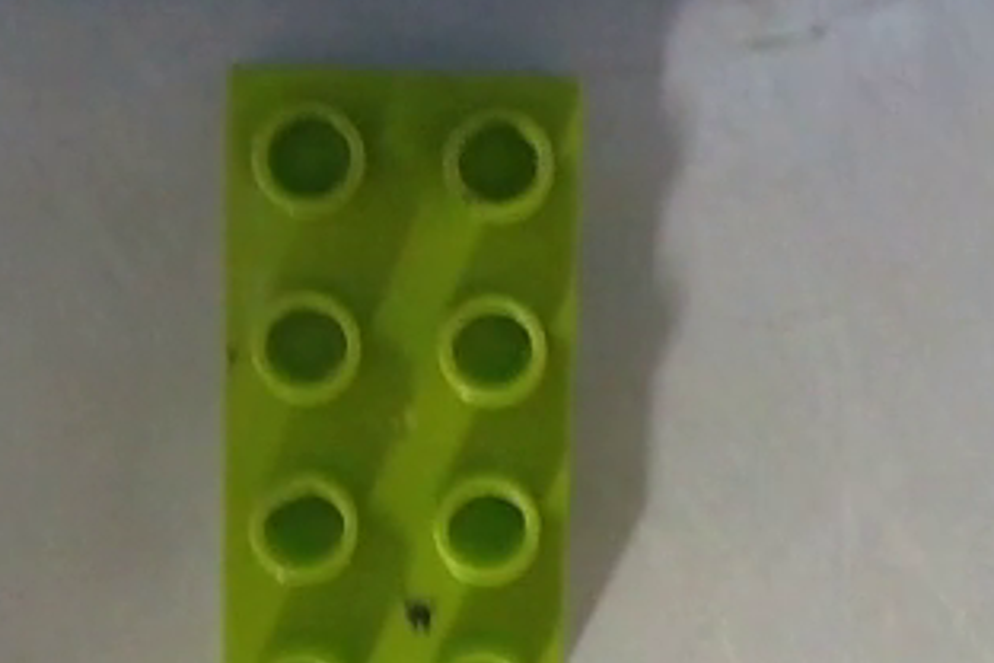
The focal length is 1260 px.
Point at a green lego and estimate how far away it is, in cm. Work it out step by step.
Pixel: (399, 202)
Opposite edges: (228, 410), (569, 413)
Size in pixels = sqrt((569 - 228)^2 + (413 - 410)^2) = 341 px
Actual size ≈ 3.0 cm
Distance = focal length * actual size / size in pixels = 1260 * 3.0 / 341 = 11.1 cm
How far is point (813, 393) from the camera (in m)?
0.13
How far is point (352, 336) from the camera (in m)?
0.11
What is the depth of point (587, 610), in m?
0.13
